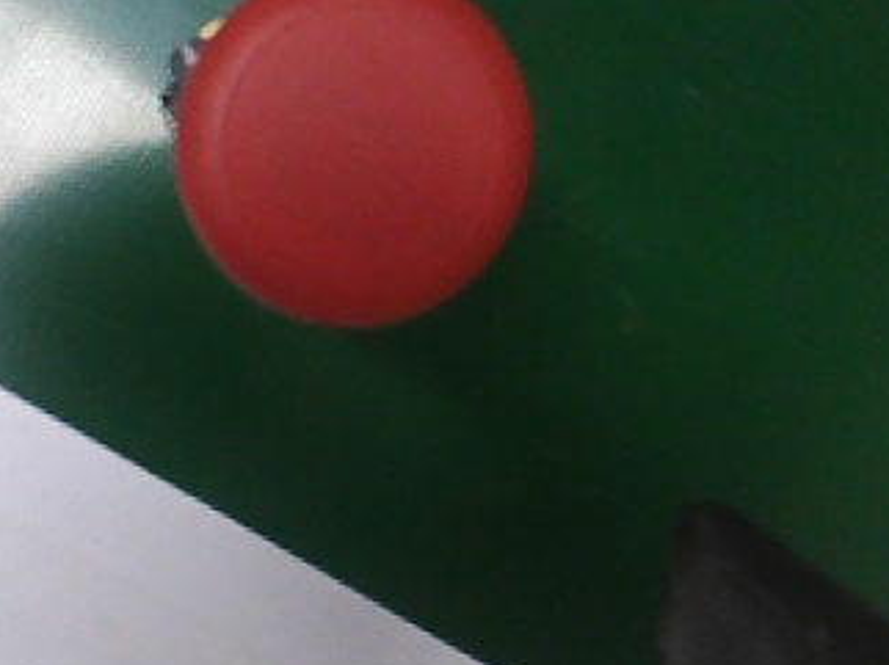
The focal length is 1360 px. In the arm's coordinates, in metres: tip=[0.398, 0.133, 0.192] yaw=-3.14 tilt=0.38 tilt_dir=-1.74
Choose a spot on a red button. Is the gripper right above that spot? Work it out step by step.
Red button: at (357, 111)
Where the gripper would land: (240, 463)
Offset right in the image ≈ 0.008 m
Offset up in the image ≈ 0.044 m
Image right, in the arm's axes = (cos(yaw), sin(yaw)) = (cos(-3.14), sin(-3.14)) = (-1.000, -0.002)
Image up, in the arm's axes = (-sin(yaw), cos(yaw)) = (0.002, -1.000)
Move = offset right × image right + offset up × image up = 0.008 × (-1.000, -0.002) + 0.044 × (0.002, -1.000) = (-0.008, -0.044) m
Target = tip + move = (0.398, 0.133) + (-0.008, -0.044) = (0.390, 0.089) m
Length of the move = √((-0.008)² + (-0.044)²) = 0.045 m
Lined up (within 0.02 m)? 0.045 ≥ 0.02, so no
